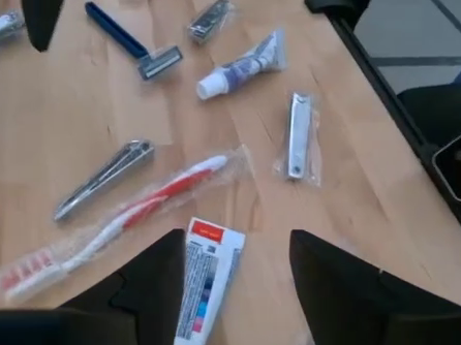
[request] How far is it from the fingertips to the small white toothpaste tube @ (214,243)?
[reply] about 10.2 centimetres
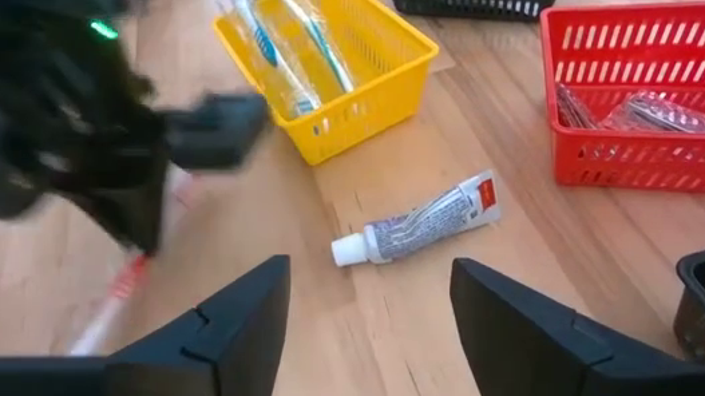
[request] How far is it from the fingertips to the yellow basket @ (388,52)?
[reply] about 25.3 centimetres
